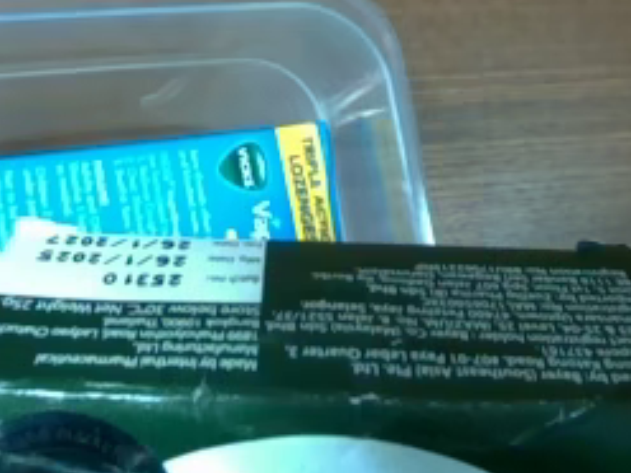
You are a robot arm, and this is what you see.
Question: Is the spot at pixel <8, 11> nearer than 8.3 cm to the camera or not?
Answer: no

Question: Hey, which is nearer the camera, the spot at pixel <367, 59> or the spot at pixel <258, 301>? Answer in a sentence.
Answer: The spot at pixel <258, 301> is nearer the lens.

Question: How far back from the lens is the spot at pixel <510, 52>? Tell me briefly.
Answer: Maybe 30.6 cm.

